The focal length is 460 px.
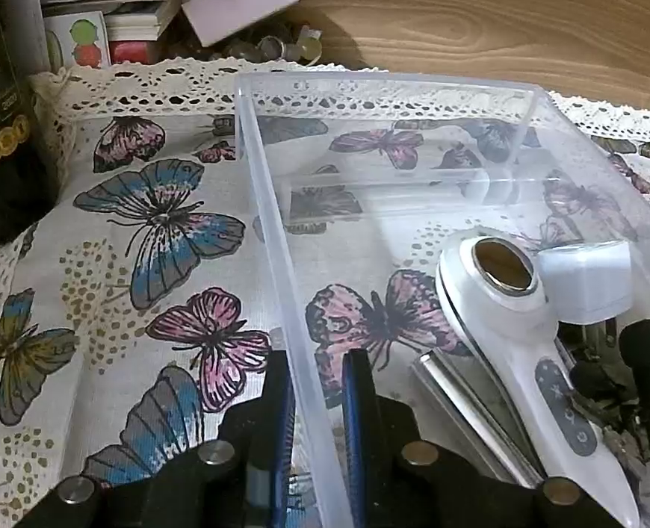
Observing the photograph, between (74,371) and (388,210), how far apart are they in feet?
0.569

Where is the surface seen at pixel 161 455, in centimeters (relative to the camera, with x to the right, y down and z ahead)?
(-5.7, 6.7, 14.4)

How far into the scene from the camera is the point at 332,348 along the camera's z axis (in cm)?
18.2

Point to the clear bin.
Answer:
(480, 88)

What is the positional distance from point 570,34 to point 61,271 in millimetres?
456

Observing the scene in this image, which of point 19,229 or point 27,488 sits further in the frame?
point 19,229

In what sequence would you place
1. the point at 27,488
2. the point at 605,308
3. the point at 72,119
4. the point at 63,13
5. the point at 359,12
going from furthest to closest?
1. the point at 359,12
2. the point at 72,119
3. the point at 63,13
4. the point at 605,308
5. the point at 27,488

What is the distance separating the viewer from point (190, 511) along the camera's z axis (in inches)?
2.50

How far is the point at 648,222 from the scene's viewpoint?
15.6 cm

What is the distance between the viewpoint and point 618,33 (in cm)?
35.5

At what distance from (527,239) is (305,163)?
129 mm

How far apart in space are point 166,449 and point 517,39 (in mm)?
417

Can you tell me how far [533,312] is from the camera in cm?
16.1

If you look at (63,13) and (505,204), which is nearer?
(63,13)

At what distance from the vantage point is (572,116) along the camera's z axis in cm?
33.3

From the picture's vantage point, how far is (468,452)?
0.496 feet

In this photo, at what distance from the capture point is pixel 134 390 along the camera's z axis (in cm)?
15.9

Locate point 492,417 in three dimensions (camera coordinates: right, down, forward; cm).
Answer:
(6.0, 5.5, 15.0)
